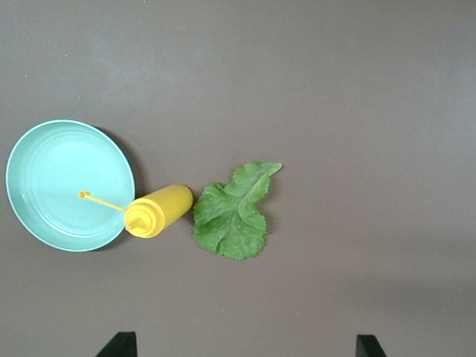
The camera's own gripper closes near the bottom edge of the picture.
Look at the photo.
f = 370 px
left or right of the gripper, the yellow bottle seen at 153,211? Left.
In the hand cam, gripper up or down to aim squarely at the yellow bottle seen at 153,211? Up.
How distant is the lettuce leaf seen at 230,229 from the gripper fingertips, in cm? Roughly 40.6 centimetres.
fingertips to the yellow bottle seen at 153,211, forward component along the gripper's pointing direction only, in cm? Roughly 26.6 centimetres.
